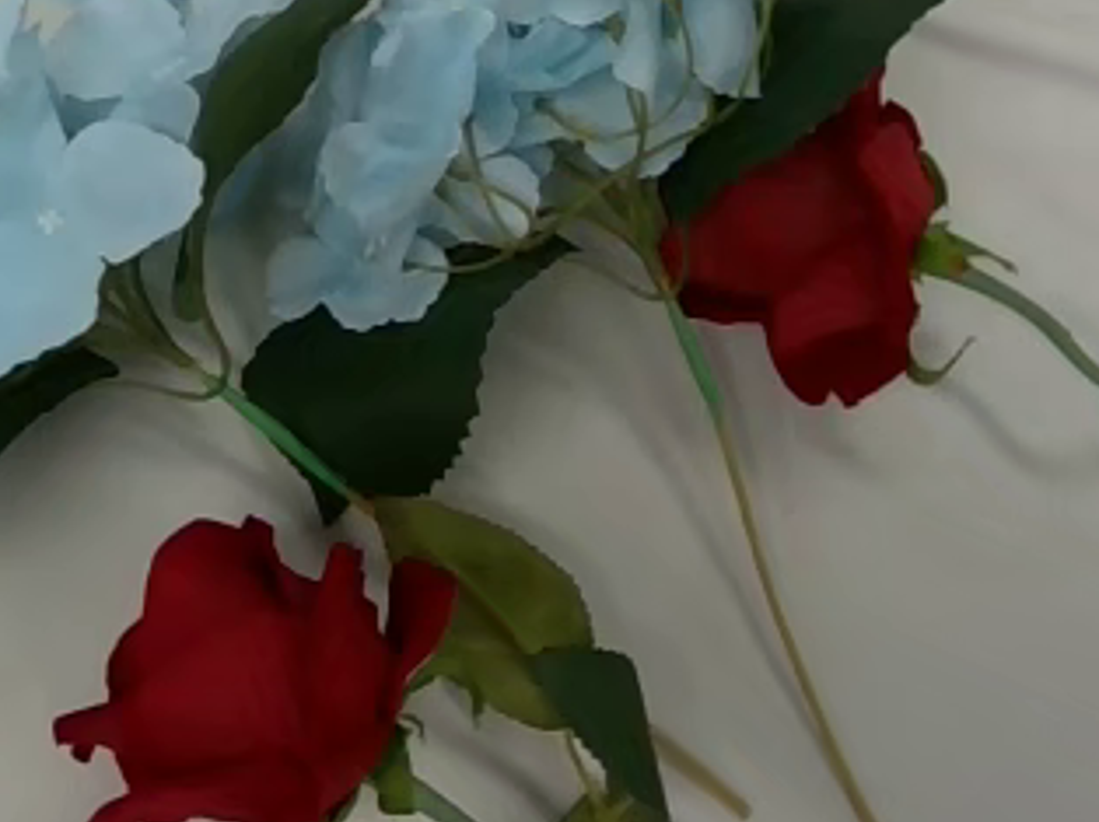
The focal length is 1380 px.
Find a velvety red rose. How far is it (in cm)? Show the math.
Position in the image: (246, 708)
Edges: (131, 628), (370, 773)
Apparent span = sqrt((370 - 131)^2 + (773 - 628)^2) = 280 px
Physical span ≈ 6.0 cm
Depth = focal length * physical span / apparent span = 1380 * 6.0 / 280 = 29.6 cm
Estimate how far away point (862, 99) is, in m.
0.337
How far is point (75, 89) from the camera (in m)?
0.301
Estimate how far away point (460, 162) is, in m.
0.313
